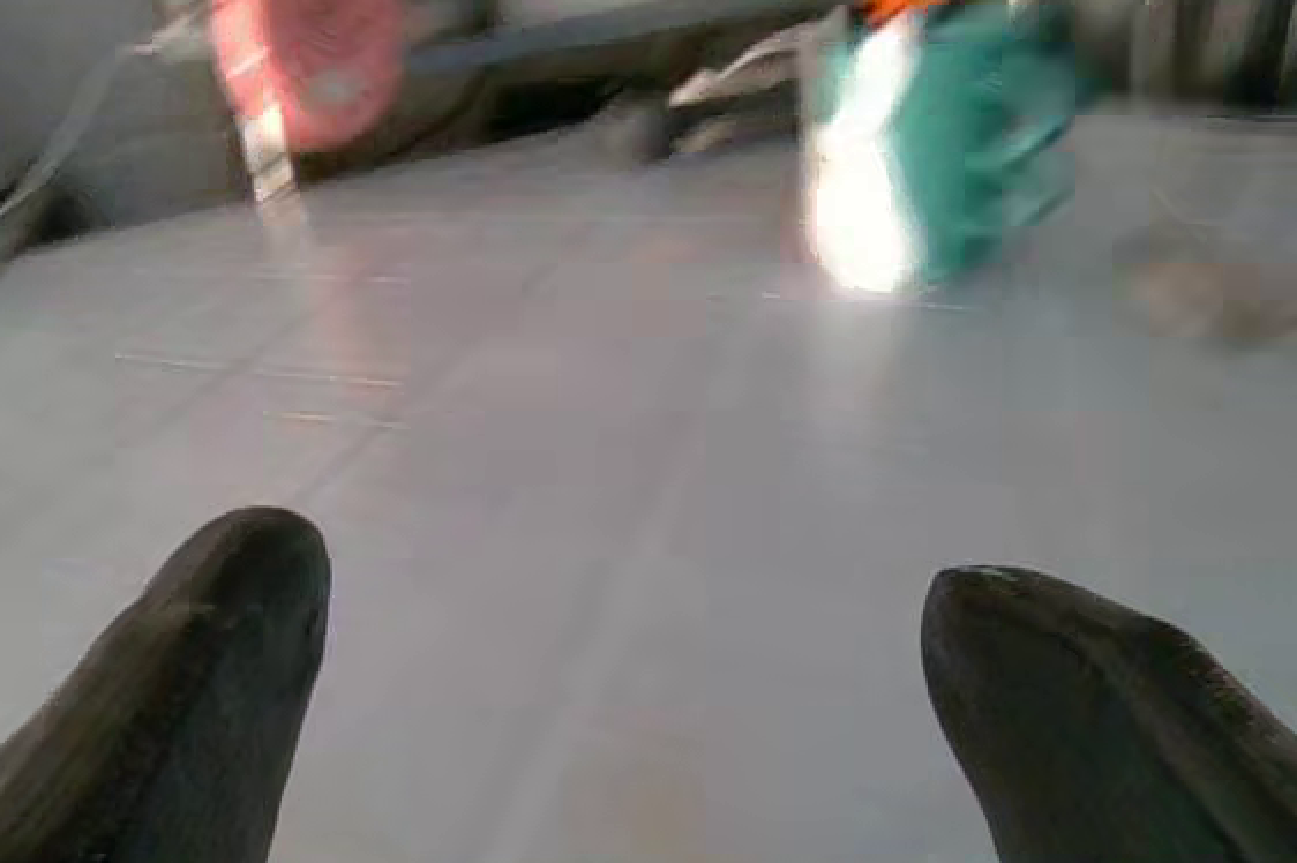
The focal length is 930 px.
Tell me if the mug is wider than 0.2 m.
A) Yes
B) No
B
Camera-to-mug range?
A) 0.143 m
B) 0.329 m
C) 0.217 m
D) 0.498 m
B
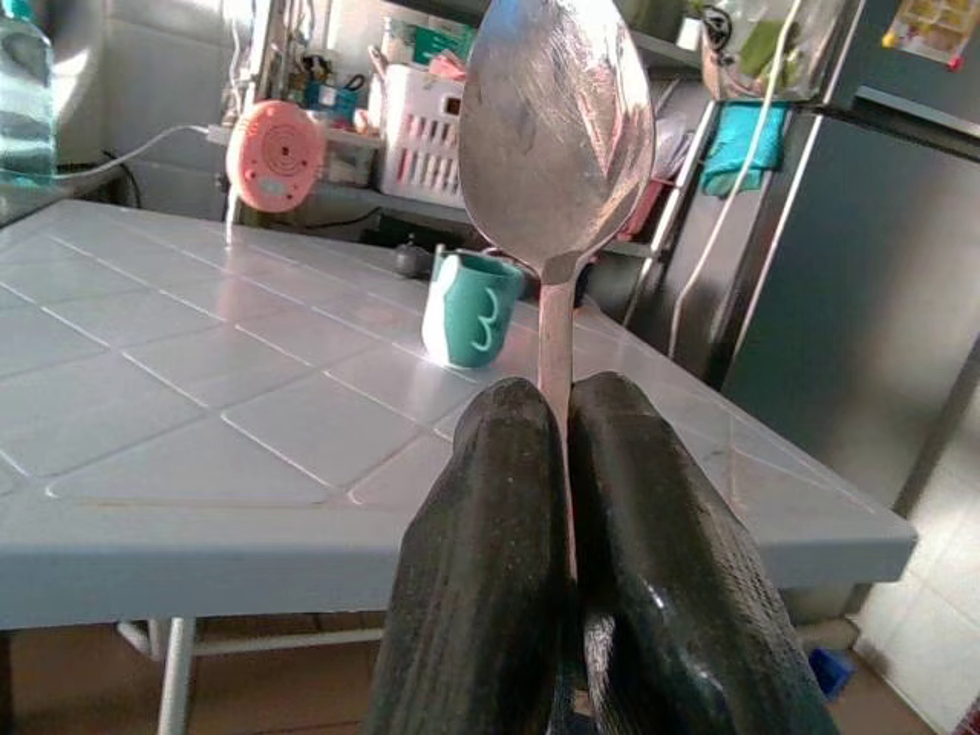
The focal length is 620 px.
Tell me if the teal mug is wider than 0.04 m.
A) No
B) Yes
B
Camera-to-teal mug range?
A) 0.340 m
B) 0.535 m
B
